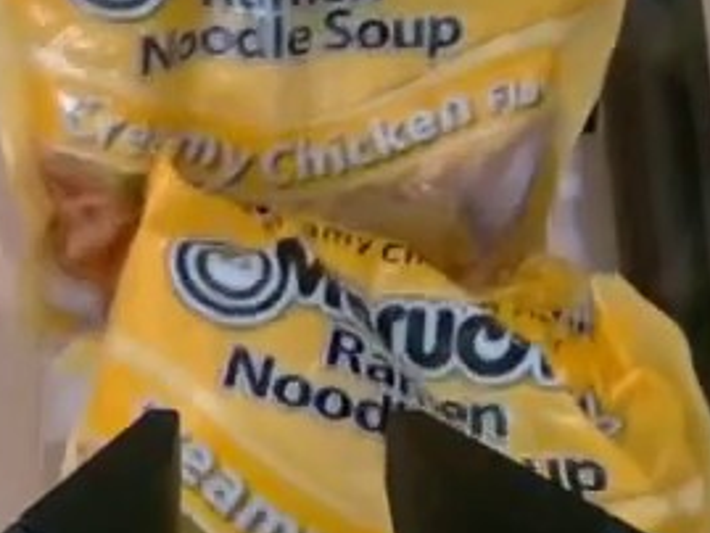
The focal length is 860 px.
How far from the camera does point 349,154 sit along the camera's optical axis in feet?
0.572

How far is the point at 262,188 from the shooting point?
17.3cm

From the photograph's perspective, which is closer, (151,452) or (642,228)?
(151,452)

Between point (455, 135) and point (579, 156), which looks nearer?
point (455, 135)

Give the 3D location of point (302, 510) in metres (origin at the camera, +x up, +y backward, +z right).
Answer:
(-0.040, -0.142, -0.009)

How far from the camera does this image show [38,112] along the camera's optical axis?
0.543ft

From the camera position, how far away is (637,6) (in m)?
0.264

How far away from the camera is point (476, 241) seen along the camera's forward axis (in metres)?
0.184

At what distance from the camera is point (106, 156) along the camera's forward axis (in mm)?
168

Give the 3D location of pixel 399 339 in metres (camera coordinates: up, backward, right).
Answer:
(-0.013, -0.159, 0.007)

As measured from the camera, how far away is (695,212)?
0.251 metres

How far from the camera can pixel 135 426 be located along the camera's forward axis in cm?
9.5

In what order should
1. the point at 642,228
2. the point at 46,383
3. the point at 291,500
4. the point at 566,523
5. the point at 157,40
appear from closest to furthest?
the point at 566,523 → the point at 291,500 → the point at 157,40 → the point at 46,383 → the point at 642,228

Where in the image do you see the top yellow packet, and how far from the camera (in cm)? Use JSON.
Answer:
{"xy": [428, 365], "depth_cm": 15.9}

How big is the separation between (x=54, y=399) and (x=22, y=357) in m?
0.015

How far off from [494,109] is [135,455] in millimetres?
115

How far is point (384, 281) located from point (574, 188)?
0.108m
